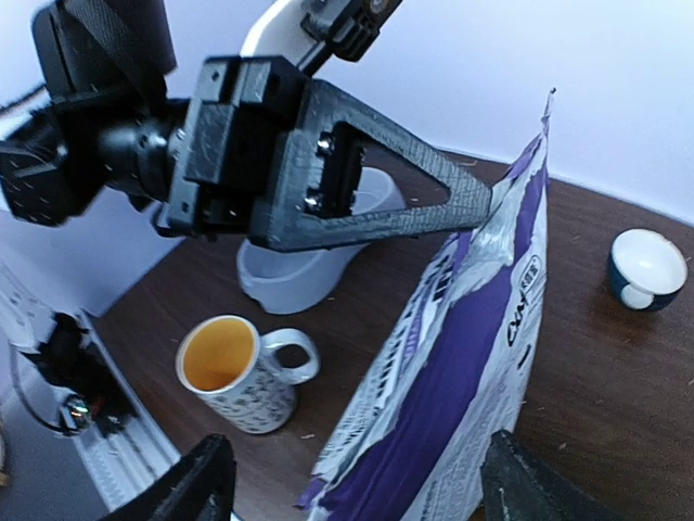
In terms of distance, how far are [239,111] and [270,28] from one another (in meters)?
0.053

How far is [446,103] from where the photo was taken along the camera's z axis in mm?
680

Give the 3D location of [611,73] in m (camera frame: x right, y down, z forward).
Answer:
(0.413, -0.294, 0.434)

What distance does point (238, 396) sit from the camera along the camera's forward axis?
0.309m

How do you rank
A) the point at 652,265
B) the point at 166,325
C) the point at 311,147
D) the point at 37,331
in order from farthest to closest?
the point at 166,325, the point at 652,265, the point at 37,331, the point at 311,147

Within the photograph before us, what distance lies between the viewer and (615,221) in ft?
1.618

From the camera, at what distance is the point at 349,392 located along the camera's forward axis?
40.0cm

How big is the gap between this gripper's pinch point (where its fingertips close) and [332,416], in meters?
0.316

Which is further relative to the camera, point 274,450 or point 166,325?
point 166,325

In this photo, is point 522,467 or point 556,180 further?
point 556,180

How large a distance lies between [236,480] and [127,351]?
303 millimetres

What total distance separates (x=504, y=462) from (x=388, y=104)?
801mm

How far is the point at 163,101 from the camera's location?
154 mm

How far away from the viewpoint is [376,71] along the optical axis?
72.8 centimetres

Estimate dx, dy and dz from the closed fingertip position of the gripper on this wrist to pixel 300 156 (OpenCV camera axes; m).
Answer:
(-0.020, -0.090, 0.034)

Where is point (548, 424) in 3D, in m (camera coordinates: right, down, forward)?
(0.205, 0.175, 0.320)

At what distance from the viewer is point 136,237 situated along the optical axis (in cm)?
64.6

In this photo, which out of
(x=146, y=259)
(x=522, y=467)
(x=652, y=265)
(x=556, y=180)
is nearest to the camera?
(x=522, y=467)

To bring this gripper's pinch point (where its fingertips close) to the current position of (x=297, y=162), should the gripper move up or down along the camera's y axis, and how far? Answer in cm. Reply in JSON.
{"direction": "up", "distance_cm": 8.8}

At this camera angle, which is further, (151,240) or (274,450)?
(151,240)

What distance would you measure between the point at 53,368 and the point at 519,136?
83.9 centimetres

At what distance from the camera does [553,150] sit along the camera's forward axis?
23.36 inches

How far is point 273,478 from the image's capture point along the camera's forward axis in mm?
340

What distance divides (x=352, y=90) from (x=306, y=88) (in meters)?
0.758

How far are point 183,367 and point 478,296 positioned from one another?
1.013 ft

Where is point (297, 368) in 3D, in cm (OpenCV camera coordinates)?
(-6.1, 12.3, 39.6)

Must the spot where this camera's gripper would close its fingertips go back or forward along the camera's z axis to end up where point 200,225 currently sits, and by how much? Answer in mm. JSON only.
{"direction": "forward", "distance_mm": 25}
